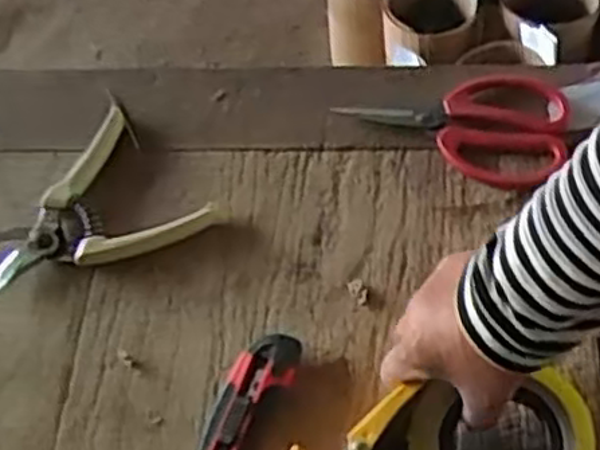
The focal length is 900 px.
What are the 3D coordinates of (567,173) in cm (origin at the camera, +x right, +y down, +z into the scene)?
(13.8, -2.7, 45.7)

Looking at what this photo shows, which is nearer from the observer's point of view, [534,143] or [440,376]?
[440,376]

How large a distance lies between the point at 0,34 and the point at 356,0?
84.4 cm

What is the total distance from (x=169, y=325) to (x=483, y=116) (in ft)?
0.951

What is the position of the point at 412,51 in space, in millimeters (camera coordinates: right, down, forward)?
(139, -214, 1105)

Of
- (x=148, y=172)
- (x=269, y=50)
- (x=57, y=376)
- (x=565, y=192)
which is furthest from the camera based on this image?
(x=269, y=50)

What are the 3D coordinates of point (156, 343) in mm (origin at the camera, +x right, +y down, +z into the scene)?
(-100, 83, 653)

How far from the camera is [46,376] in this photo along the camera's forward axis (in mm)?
663

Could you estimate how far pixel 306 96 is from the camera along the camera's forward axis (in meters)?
0.747

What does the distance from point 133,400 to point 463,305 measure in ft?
0.838

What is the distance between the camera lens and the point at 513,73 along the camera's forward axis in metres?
0.727

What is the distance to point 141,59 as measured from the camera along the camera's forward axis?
1793mm

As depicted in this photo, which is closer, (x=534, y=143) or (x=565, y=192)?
(x=565, y=192)

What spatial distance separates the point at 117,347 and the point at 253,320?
0.096 m

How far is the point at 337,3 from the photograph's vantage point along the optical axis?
1331 millimetres

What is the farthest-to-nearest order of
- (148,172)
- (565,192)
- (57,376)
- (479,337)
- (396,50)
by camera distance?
(396,50) → (148,172) → (57,376) → (479,337) → (565,192)

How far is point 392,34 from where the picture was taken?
44.97 inches

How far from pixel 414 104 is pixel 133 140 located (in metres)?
0.231

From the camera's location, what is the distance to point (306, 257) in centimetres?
67.8

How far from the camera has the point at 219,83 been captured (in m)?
0.766

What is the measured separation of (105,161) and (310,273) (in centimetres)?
19.6

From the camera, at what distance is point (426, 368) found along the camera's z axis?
0.532 metres
